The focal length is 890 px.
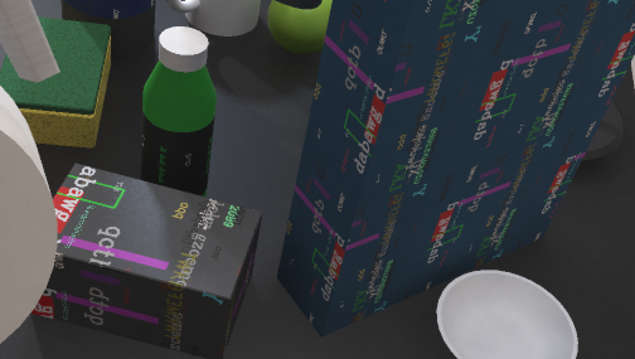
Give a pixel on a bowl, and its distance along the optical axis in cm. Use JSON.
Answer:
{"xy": [507, 329], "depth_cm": 60.5}

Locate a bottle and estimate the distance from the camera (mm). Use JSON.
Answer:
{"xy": [179, 113], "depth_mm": 571}

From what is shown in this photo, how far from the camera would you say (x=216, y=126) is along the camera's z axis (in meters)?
0.715

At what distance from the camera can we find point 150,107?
1.889 feet

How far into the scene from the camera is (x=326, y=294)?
55.5 centimetres

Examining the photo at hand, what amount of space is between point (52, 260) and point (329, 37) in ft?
0.908

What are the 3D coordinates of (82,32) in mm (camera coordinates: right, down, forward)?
(-183, -115, 711)

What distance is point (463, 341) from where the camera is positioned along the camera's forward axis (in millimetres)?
590

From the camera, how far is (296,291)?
59.0 centimetres

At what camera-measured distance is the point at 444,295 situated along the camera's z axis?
59.5 cm

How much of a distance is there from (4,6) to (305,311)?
385 mm

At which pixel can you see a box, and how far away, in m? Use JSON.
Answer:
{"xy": [149, 262], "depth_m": 0.520}

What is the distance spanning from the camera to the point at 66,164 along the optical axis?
2.157 feet

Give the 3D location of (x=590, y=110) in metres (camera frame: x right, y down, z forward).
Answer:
(0.181, -0.046, 0.582)

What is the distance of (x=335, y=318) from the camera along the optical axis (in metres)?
0.572

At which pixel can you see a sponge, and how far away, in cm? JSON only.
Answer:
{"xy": [68, 92], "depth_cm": 65.6}
